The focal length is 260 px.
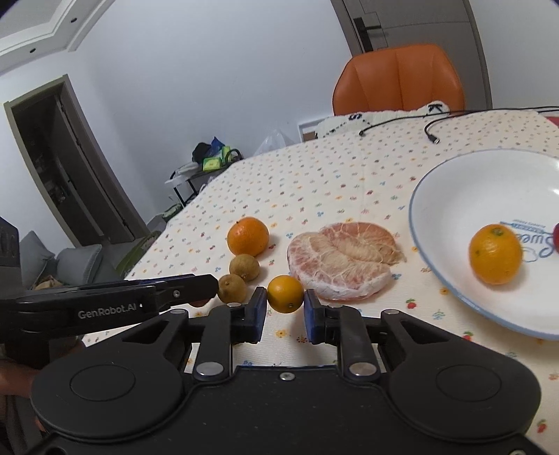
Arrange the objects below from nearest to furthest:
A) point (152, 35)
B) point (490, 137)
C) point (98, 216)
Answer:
point (490, 137) < point (152, 35) < point (98, 216)

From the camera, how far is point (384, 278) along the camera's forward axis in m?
0.168

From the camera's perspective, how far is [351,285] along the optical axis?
0.556 ft

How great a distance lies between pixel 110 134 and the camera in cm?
214.8

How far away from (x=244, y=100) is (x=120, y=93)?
132.3 cm

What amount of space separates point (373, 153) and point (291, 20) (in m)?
1.515

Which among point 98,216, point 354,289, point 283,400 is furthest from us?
point 98,216

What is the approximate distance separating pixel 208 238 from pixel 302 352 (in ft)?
0.725

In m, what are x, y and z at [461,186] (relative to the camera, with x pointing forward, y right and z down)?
(0.195, 0.157, -0.041)

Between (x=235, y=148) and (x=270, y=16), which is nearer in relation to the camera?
(x=270, y=16)

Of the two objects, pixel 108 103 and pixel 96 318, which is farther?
pixel 108 103

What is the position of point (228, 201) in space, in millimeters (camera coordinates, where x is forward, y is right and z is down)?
(415, -95, -49)

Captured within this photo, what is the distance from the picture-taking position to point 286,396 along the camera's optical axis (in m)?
0.049

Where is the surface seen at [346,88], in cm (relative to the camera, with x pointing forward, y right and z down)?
(81.8, 20.9, -50.9)

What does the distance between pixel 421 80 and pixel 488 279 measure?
0.817 m

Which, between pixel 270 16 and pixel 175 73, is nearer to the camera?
pixel 270 16

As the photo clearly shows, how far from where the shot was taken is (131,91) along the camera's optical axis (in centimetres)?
180.2

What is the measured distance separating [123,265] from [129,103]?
157.8 cm

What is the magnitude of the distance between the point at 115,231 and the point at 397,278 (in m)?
3.286

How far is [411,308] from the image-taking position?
15.3cm

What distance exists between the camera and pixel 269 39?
54.17 inches

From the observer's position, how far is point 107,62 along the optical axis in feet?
5.359

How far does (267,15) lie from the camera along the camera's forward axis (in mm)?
1262
